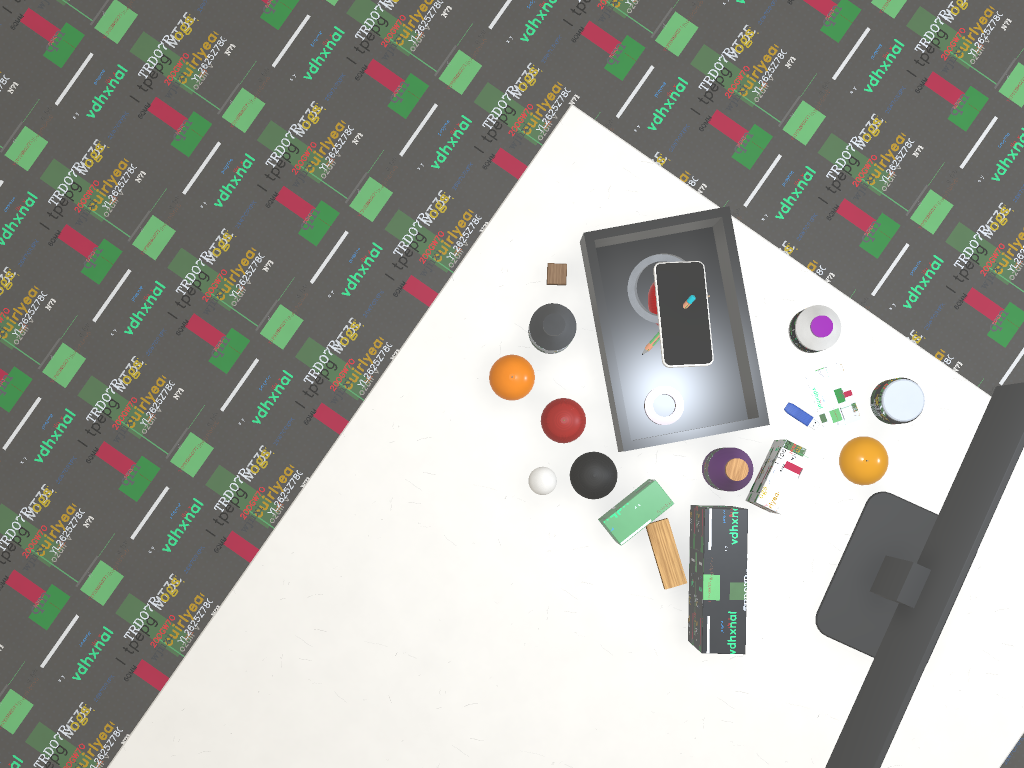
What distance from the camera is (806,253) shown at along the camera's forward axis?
4836 millimetres

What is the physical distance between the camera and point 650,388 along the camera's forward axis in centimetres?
410.2

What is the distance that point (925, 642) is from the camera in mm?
3631

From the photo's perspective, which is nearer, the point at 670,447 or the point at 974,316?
the point at 670,447

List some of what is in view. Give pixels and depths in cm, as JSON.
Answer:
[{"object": "box", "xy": [718, 579], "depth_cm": 383.0}, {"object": "jar", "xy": [897, 401], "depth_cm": 399.2}]

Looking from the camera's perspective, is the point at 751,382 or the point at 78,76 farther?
the point at 78,76

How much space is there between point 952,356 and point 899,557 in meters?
0.817

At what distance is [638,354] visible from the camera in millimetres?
4103

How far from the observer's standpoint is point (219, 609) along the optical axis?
409.2 centimetres

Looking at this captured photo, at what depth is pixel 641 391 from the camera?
410.2 cm

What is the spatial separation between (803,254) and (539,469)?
94.6 centimetres

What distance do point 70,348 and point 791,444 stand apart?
55.90 inches

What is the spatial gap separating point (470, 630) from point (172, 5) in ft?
4.342

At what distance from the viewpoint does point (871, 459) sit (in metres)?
4.042

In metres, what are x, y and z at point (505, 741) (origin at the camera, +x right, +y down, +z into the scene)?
(-0.009, 0.500, 4.090)

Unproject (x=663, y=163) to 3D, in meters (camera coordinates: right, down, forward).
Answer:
(0.251, -0.365, 4.838)

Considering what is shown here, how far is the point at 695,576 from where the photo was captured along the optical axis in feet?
13.028
